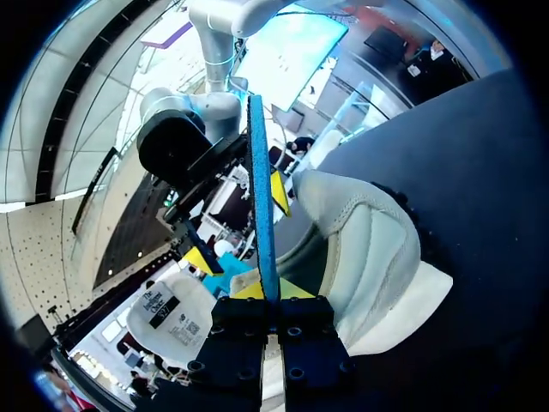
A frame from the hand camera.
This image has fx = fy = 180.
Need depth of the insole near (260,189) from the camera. The insole near (260,189) sits about 85 mm away.
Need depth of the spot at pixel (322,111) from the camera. The spot at pixel (322,111) sits about 3765 mm away.
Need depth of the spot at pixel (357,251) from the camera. The spot at pixel (357,251) sits about 80 mm away.
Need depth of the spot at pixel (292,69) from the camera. The spot at pixel (292,69) sits about 1207 mm away.
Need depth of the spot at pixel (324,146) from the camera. The spot at pixel (324,146) sits about 1564 mm away.
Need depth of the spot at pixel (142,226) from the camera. The spot at pixel (142,226) sits about 6067 mm away.
